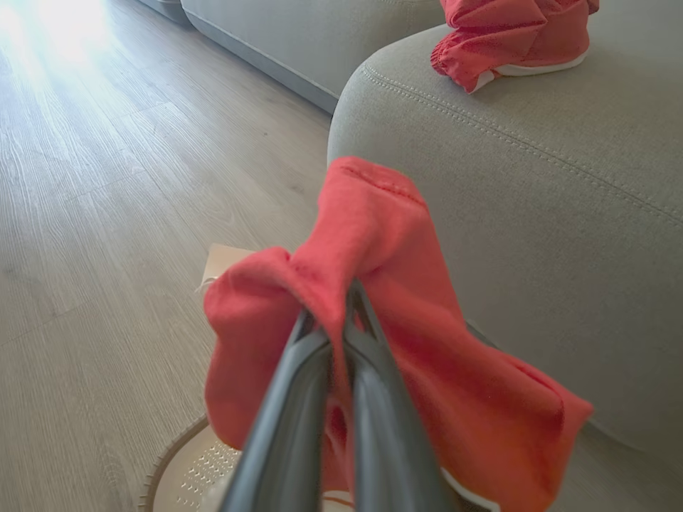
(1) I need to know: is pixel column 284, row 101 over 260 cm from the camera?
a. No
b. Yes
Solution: a
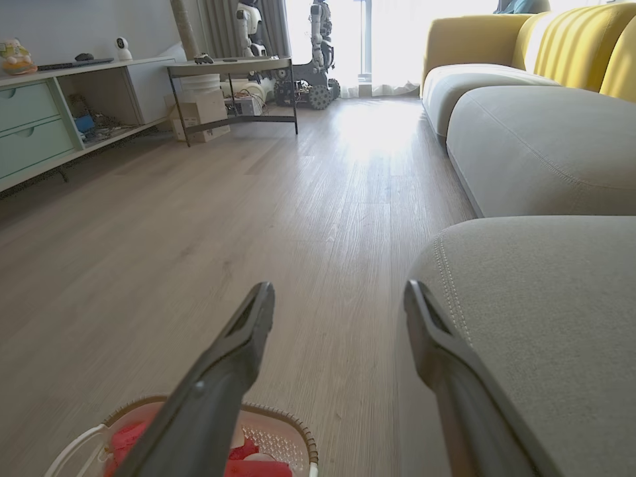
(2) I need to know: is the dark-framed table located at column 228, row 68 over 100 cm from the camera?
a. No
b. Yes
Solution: b
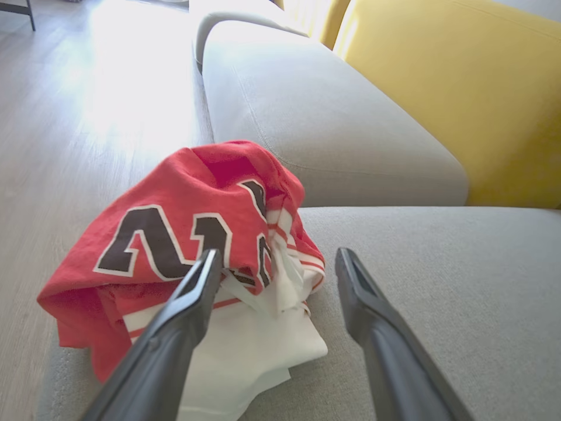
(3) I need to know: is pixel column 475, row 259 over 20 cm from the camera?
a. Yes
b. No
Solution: a
